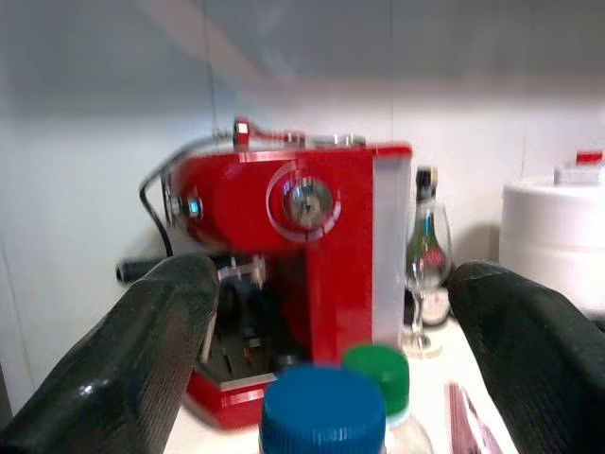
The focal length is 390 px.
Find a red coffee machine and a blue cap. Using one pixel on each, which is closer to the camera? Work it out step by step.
Red coffee machine: pixel (307, 213), depth ≈ 35.9 cm
Blue cap: pixel (319, 410), depth ≈ 10.3 cm
Compare the depths: 10.3 < 35.9
Closer to the camera: blue cap
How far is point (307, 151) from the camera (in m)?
0.36
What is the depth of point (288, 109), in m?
0.56
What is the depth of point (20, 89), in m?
0.46
